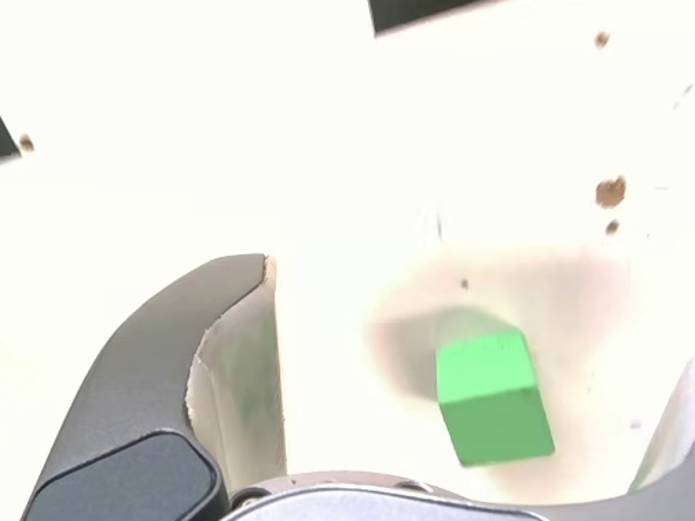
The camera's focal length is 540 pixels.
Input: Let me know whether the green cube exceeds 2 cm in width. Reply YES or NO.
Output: YES.
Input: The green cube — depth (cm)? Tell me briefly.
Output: That's 23.1 cm.
